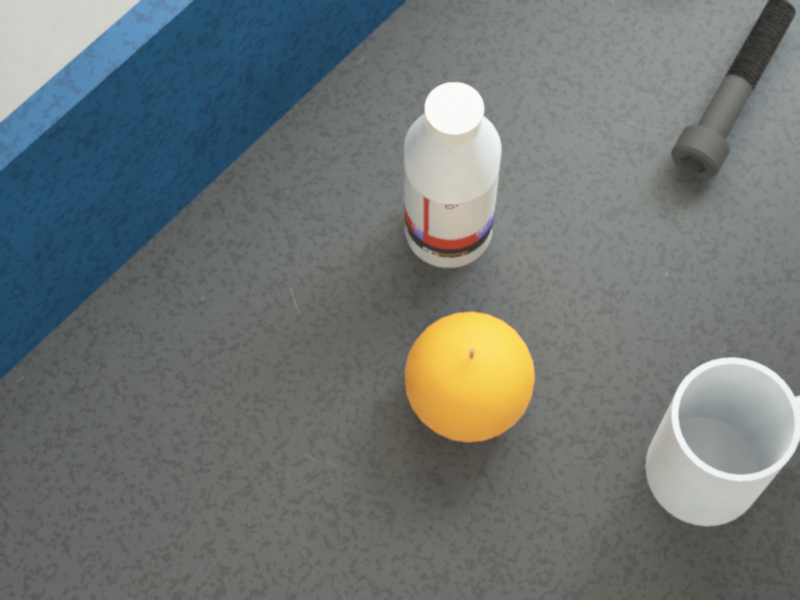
[INFO] the point at column 460, row 385 z-depth (meters): 0.81
[INFO] distance from the bottle at column 451, row 178 to the bolt at column 732, row 95 (meters): 0.22
[INFO] distance the point at column 175, row 41 to the point at column 460, row 385 (meters): 0.23
[INFO] nearer to lens (the bolt at column 732, row 95 / the point at column 175, row 41): point at column 175, row 41
